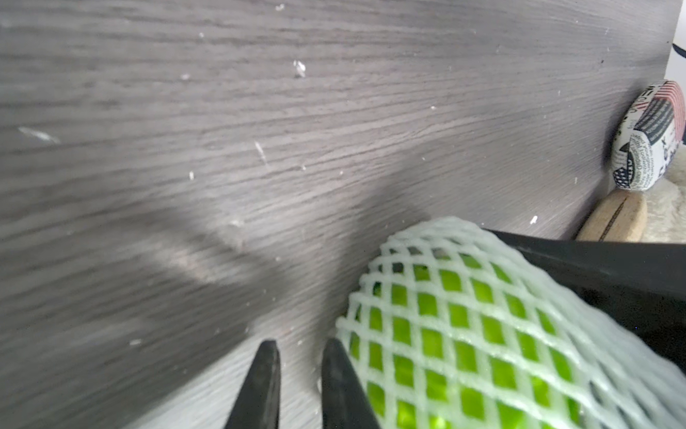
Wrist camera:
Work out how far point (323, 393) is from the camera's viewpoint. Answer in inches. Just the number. 3.5
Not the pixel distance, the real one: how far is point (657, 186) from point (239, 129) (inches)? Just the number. 19.1
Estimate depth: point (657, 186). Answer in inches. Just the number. 16.3
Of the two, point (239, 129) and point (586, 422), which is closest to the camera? point (239, 129)
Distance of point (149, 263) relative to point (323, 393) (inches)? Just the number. 2.0
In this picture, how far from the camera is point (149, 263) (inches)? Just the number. 3.0
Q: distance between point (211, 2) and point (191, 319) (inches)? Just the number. 2.8
